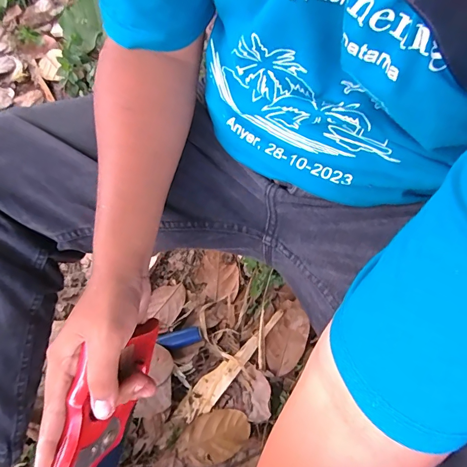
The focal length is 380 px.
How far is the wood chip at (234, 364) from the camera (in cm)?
57.3
